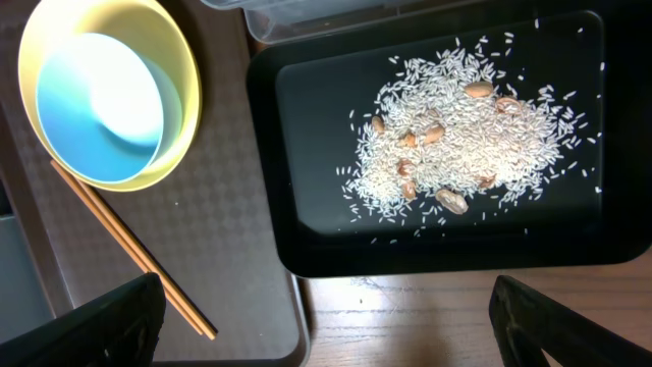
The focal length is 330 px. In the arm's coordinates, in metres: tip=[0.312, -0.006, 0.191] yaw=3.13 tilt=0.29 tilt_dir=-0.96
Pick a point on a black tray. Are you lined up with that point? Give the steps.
Black tray: at (318, 76)
Where the gripper would land: (363, 178)
Offset right in the image ≈ -0.040 m
Offset up in the image ≈ 0.085 m
Image right, in the arm's axes = (cos(yaw), sin(yaw)) = (cos(3.13), sin(3.13)) = (-1.000, 0.012)
Image up, in the arm's axes = (-sin(yaw), cos(yaw)) = (-0.012, -1.000)
Move = offset right * image right + offset up * image up = -0.040 * (-1.000, 0.012) + 0.085 * (-0.012, -1.000) = (0.039, -0.085) m
Goal = tip + move = (0.312, -0.006) + (0.039, -0.085) = (0.351, -0.091) m
Distance to move = sqrt(0.039^2 + (-0.085)^2) = 0.094 m
Lined up (within 0.02 m)? 0.094 >= 0.02, so no
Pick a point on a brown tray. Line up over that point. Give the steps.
Brown tray: at (198, 217)
Where the gripper would land: (363, 178)
Offset right in the image ≈ -0.161 m
Offset up in the image ≈ -0.046 m
Image right, in the arm's axes = (cos(yaw), sin(yaw)) = (cos(3.13), sin(3.13)) = (-1.000, 0.012)
Image up, in the arm's axes = (-sin(yaw), cos(yaw)) = (-0.012, -1.000)
Move = offset right * image right + offset up * image up = -0.161 * (-1.000, 0.012) + (-0.046) * (-0.012, -1.000) = (0.162, 0.044) m
Goal = tip + move = (0.312, -0.006) + (0.162, 0.044) = (0.474, 0.038) m
Distance to move = sqrt(0.162^2 + 0.044^2) = 0.168 m
Lined up before the move (within 0.02 m)? 0.168 >= 0.02, so no
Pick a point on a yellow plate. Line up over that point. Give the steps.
Yellow plate: at (134, 20)
Where the gripper would land: (363, 178)
Offset right in the image ≈ -0.206 m
Offset up in the image ≈ 0.136 m
Image right, in the arm's axes = (cos(yaw), sin(yaw)) = (cos(3.13), sin(3.13)) = (-1.000, 0.012)
Image up, in the arm's axes = (-sin(yaw), cos(yaw)) = (-0.012, -1.000)
Move = offset right * image right + offset up * image up = -0.206 * (-1.000, 0.012) + 0.136 * (-0.012, -1.000) = (0.204, -0.138) m
Goal = tip + move = (0.312, -0.006) + (0.204, -0.138) = (0.516, -0.144) m
Distance to move = sqrt(0.204^2 + (-0.138)^2) = 0.246 m
Lined up before the move (within 0.02 m)? 0.246 >= 0.02, so no
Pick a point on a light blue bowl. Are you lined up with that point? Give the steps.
Light blue bowl: at (98, 96)
Where the gripper would land: (363, 178)
Offset right in the image ≈ -0.250 m
Offset up in the image ≈ 0.071 m
Image right, in the arm's axes = (cos(yaw), sin(yaw)) = (cos(3.13), sin(3.13)) = (-1.000, 0.012)
Image up, in the arm's axes = (-sin(yaw), cos(yaw)) = (-0.012, -1.000)
Move = offset right * image right + offset up * image up = -0.250 * (-1.000, 0.012) + 0.071 * (-0.012, -1.000) = (0.249, -0.074) m
Goal = tip + move = (0.312, -0.006) + (0.249, -0.074) = (0.561, -0.080) m
Distance to move = sqrt(0.249^2 + (-0.074)^2) = 0.260 m
Lined up (within 0.02 m)? 0.260 >= 0.02, so no
